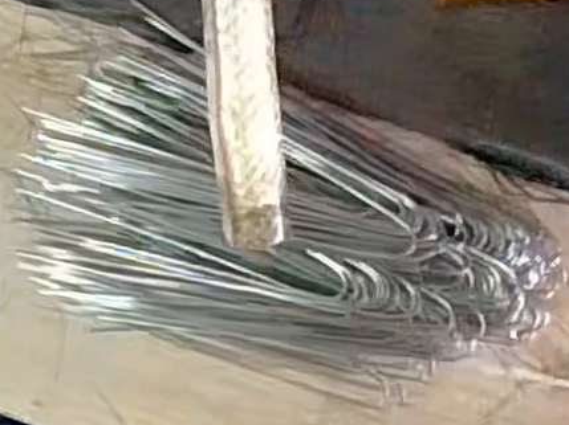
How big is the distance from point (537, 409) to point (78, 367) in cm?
18.2

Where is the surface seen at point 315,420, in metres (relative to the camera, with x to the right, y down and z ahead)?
(0.012, 0.081, 0.352)

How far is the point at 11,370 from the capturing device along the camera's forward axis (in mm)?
356

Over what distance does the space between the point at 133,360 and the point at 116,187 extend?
2.76 inches

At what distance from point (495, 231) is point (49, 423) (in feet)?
0.617

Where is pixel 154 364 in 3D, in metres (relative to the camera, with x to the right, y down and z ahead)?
(-0.051, 0.060, 0.354)

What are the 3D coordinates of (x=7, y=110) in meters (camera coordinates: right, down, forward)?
(-0.113, -0.042, 0.364)

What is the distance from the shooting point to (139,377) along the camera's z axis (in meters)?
0.354

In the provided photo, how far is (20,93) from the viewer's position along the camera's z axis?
0.364 metres

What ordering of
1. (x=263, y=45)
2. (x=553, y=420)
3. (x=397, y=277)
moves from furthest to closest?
(x=553, y=420) > (x=397, y=277) > (x=263, y=45)

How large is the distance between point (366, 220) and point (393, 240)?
0.041ft

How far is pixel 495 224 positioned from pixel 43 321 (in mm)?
181

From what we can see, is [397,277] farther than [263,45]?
Yes

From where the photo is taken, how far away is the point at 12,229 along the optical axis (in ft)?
1.176

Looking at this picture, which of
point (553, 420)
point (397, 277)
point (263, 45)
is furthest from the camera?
point (553, 420)

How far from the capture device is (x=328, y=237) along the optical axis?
0.328 m

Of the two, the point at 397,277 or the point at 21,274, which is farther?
the point at 21,274

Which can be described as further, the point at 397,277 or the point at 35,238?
the point at 35,238

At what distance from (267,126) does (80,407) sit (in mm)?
173

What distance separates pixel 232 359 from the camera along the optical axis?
35.1 centimetres

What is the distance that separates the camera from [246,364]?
0.350 meters

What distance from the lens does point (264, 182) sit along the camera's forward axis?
0.237 metres

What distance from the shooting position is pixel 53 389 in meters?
0.354
